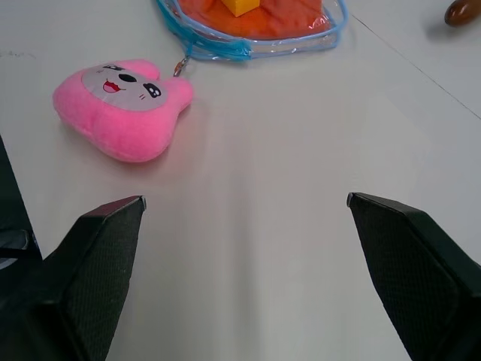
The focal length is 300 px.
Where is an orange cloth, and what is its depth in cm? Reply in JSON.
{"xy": [279, 19], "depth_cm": 32.0}
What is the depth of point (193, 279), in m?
0.207
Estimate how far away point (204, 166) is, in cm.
25.0
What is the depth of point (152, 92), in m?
0.217
